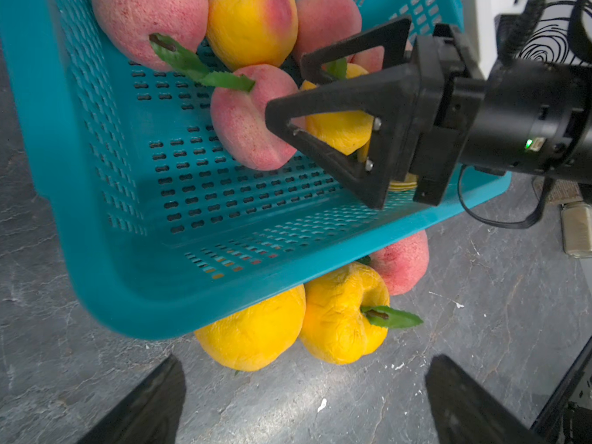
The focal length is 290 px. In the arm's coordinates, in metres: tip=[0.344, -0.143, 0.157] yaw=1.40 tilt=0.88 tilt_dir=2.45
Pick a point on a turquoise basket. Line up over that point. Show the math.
Turquoise basket: pixel (38, 120)
Spot straight below the gripper: (226, 333)
Offset right in the image: about -0.089 m
Offset up in the image: about 0.081 m
Image right, in the arm's axes = (cos(yaw), sin(yaw)) = (cos(1.40), sin(1.40)) = (0.170, 0.985)
Image up, in the arm's axes = (-sin(yaw), cos(yaw)) = (-0.985, 0.170)
Move = offset right * image right + offset up * image up = -0.089 * (0.170, 0.985) + 0.081 * (-0.985, 0.170) = (-0.095, -0.074) m
New position = tip + move = (0.344, -0.143) + (-0.095, -0.074) = (0.249, -0.217) m
Length of the move = sqrt((-0.095)^2 + (-0.074)^2) = 0.120 m
Lined up to begin with (within 0.02 m)? 0.120 >= 0.02, so no
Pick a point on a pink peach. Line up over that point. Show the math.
Pink peach: pixel (246, 120)
Spot straight below the gripper: (226, 333)
Offset right in the image: about 0.004 m
Offset up in the image: about 0.125 m
Image right, in the arm's axes = (cos(yaw), sin(yaw)) = (cos(1.40), sin(1.40)) = (0.170, 0.985)
Image up, in the arm's axes = (-sin(yaw), cos(yaw)) = (-0.985, 0.170)
Move = offset right * image right + offset up * image up = 0.004 * (0.170, 0.985) + 0.125 * (-0.985, 0.170) = (-0.122, 0.025) m
New position = tip + move = (0.344, -0.143) + (-0.122, 0.025) = (0.222, -0.118) m
Length of the move = sqrt((-0.122)^2 + 0.025^2) = 0.125 m
Lined up to begin with (within 0.02 m)? 0.125 >= 0.02, so no
